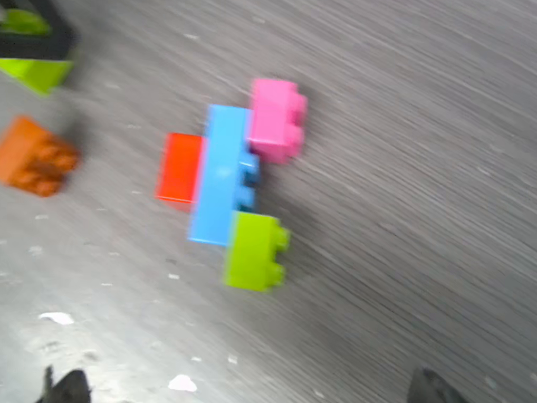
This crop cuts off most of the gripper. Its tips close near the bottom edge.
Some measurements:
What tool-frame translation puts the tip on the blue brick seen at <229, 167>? Left by 1.7 cm, up by 2.1 cm and forward by 8.7 cm.
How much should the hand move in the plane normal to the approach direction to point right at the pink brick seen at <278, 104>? Right by 0.6 cm and up by 4.4 cm.
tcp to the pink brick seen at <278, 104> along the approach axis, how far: 10.6 cm.
